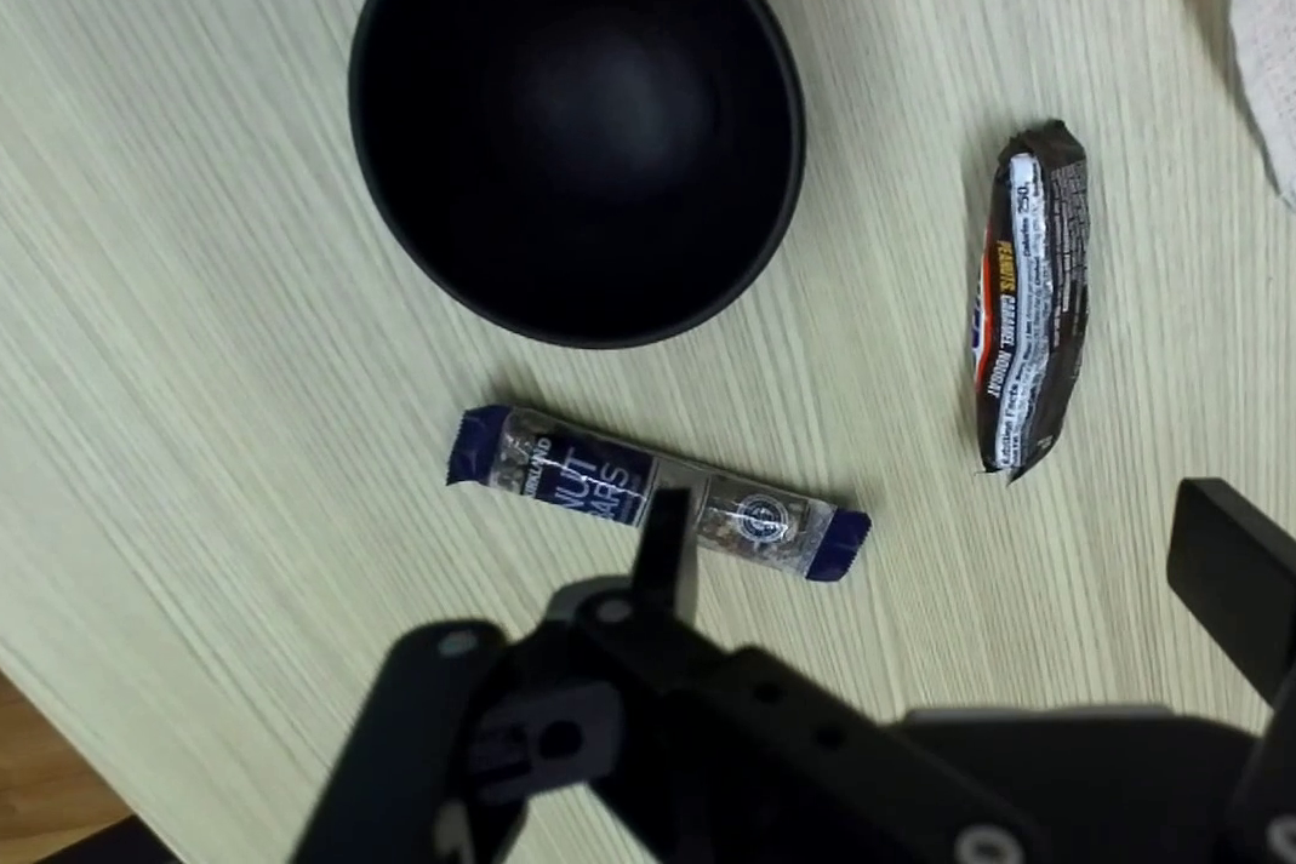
If I tell someone standing where the camera is to look right of the dark brown wrapped candy bar at (1038,308) to find the nut bar at (766,525), is that correct advice? -> no
Which horizontal direction in the camera image points from the nut bar at (766,525) toward the dark brown wrapped candy bar at (1038,308): right or left? -> right
If this image loads line by line from the top down, which of the nut bar at (766,525) or the dark brown wrapped candy bar at (1038,308) appears on screen first? -> the dark brown wrapped candy bar
